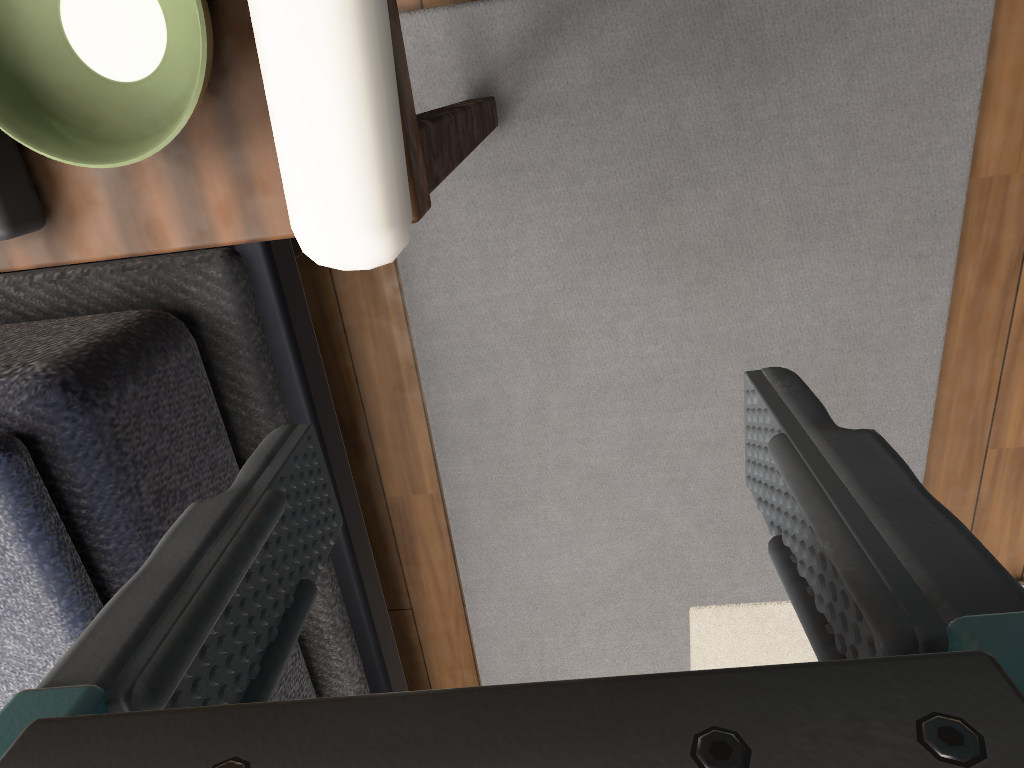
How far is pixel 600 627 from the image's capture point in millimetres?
1626

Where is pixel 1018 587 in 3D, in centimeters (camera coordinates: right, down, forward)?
(5.9, 2.4, 7.8)

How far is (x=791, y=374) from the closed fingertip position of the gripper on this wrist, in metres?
0.058

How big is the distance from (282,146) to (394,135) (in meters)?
0.059

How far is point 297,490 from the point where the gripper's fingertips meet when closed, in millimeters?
51

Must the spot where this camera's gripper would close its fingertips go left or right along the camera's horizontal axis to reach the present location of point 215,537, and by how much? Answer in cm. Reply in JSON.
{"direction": "left", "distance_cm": 5.5}

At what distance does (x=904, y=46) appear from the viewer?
1.083 meters

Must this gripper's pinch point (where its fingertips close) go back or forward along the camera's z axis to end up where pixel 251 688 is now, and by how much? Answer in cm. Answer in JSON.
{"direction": "back", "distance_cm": 4.1}

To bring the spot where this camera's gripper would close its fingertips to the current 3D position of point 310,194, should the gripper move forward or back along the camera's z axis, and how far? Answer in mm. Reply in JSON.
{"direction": "forward", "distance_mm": 203}

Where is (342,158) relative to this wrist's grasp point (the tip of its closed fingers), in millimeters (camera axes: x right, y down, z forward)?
(-92, -132, 194)

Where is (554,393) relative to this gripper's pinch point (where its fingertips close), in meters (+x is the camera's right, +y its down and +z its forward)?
(0.083, 0.004, 1.218)

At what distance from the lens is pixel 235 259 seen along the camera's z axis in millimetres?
941

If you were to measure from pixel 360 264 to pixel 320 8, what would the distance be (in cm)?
12.7

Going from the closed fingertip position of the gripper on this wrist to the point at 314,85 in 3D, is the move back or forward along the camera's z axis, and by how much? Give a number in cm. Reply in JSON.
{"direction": "forward", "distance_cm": 17.9}

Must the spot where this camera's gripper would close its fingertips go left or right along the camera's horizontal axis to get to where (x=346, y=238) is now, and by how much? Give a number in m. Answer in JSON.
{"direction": "left", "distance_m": 0.094}

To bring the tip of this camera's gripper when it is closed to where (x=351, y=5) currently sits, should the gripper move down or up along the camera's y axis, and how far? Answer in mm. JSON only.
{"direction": "up", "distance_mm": 197}

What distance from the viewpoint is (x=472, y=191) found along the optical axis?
3.971ft

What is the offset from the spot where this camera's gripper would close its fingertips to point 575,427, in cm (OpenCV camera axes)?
(12.9, 7.6, 124.8)

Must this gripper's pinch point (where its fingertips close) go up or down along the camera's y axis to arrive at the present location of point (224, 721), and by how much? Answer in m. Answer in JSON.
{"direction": "down", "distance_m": 0.018}

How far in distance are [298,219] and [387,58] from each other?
0.316ft
